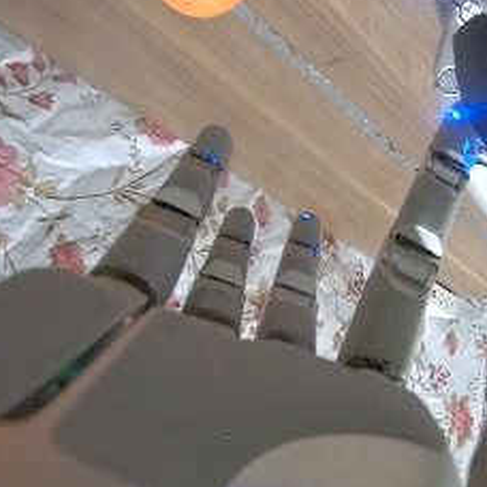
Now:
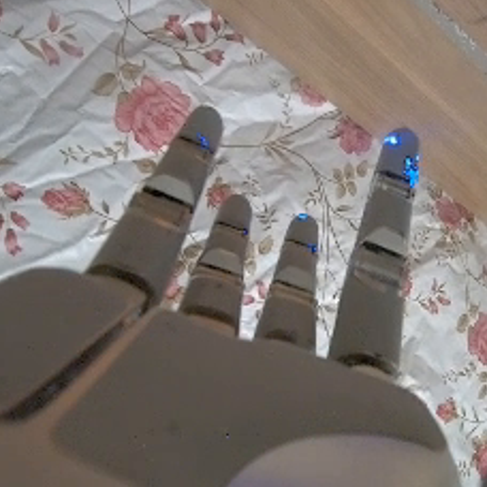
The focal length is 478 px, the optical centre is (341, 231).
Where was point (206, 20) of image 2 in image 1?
[26, 60]
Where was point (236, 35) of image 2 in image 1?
[65, 75]
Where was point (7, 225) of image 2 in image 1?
out of view
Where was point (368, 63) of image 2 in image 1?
[222, 101]
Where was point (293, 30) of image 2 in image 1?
[137, 71]
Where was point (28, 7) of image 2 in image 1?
out of view
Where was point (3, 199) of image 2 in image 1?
out of view
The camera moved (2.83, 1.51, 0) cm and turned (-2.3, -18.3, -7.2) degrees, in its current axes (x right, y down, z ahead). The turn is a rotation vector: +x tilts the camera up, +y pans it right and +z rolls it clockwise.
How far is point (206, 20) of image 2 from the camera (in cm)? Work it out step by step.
In image 1: (26, 60)
Lens distortion: small, but non-square pixels can throw off triangulation
Depth by eye: about 57.5 cm
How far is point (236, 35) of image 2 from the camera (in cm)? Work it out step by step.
In image 1: (65, 75)
Lens distortion: small, but non-square pixels can throw off triangulation
Depth by eye: about 59.3 cm
